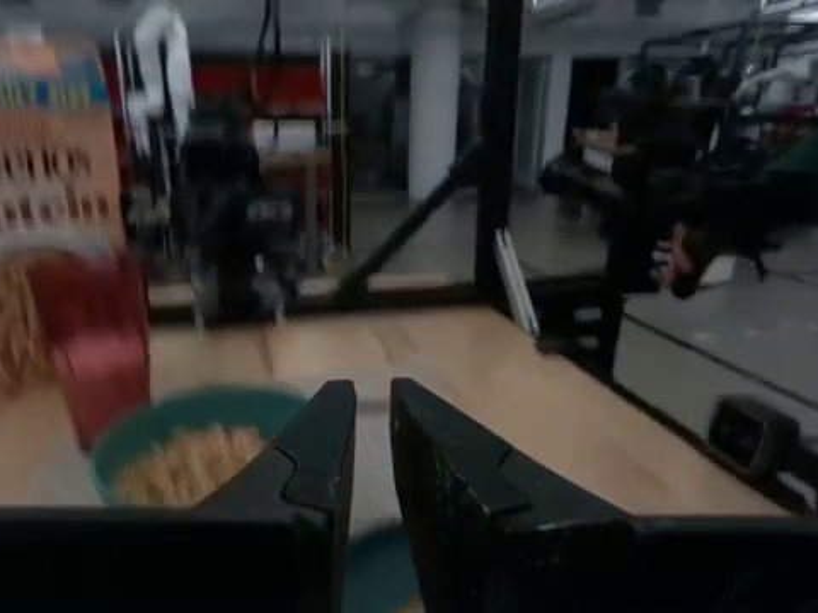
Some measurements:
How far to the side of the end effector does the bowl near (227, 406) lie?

The lateral move that lines the hand up with the bowl is 3.5in to the left.

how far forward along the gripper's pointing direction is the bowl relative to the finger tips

The approach-axis offset between the TCP and the bowl is 10.5in.

